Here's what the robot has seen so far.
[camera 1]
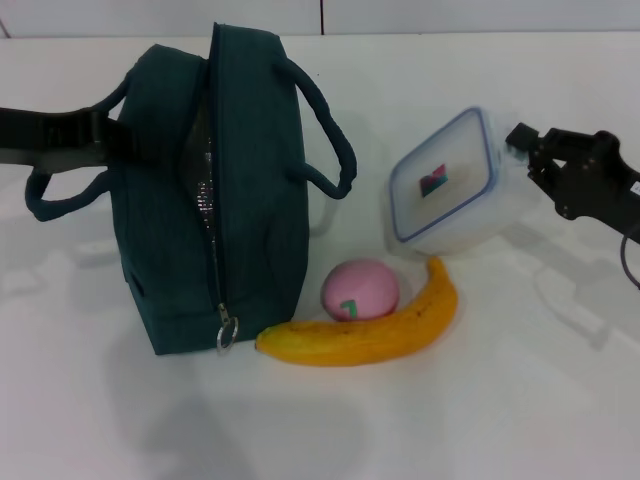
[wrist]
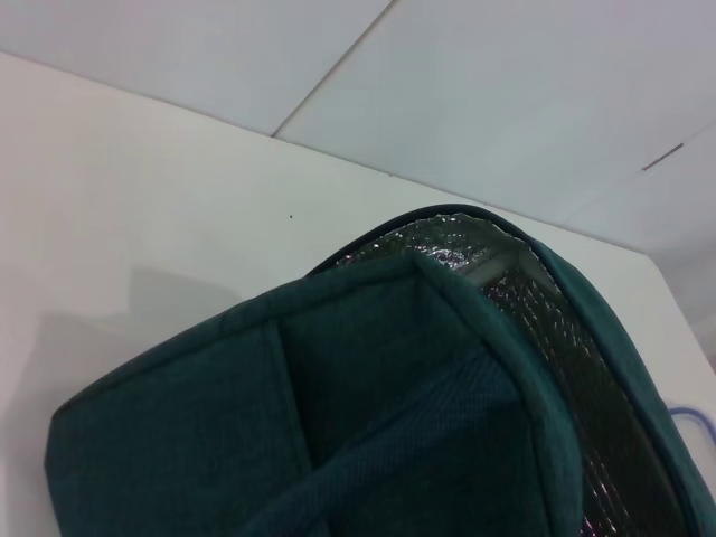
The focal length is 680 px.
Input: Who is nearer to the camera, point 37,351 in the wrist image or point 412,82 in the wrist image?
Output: point 37,351 in the wrist image
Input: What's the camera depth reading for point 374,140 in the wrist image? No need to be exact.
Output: 52 cm
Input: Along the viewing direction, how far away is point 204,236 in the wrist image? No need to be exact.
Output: 40 cm
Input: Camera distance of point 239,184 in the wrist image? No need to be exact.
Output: 44 cm
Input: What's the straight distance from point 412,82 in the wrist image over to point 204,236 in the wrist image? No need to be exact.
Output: 19 cm
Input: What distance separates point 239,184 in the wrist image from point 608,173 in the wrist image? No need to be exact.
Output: 39 cm
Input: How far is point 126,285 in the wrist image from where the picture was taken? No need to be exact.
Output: 34 cm
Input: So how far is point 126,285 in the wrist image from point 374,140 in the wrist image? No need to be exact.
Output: 25 cm
